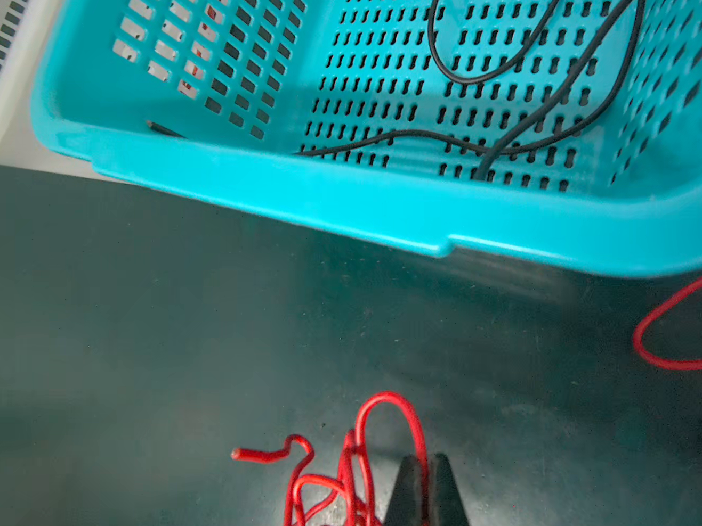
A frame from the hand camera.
Prompt: How far is the point at [662, 85] from where the picture was taken? No need to be exact.
Response: Judging by eye, the point at [662, 85] is 10cm from the camera.

Prompt: Depth to the dark green mat near [117, 323], please. No need to be exact.
Response: In camera coordinates, the dark green mat near [117, 323] has a depth of 31cm.

Prompt: Who's farther from the camera here, the point at [454, 163] or the point at [342, 196]?
Response: Between the point at [454, 163] and the point at [342, 196], the more distant from the lens is the point at [454, 163].

Prompt: The point at [675, 479] is it farther from camera than the point at [86, 145]?
Response: nope

Prompt: As seen in the photo, which lies farther from the camera: the point at [610, 220] or the point at [160, 259]?
Response: Of the point at [610, 220] and the point at [160, 259], the one sitting further away is the point at [160, 259].

Prompt: Straight-line distance, the point at [86, 145] to the dark green mat near [117, 323]? No need to be exact.
Response: The segment joining the point at [86, 145] and the dark green mat near [117, 323] has a length of 19cm.

Prompt: Length of the straight line joining the point at [610, 220] and the point at [662, 85]? No need to be exact.
Response: The distance of the point at [610, 220] from the point at [662, 85] is about 8cm.

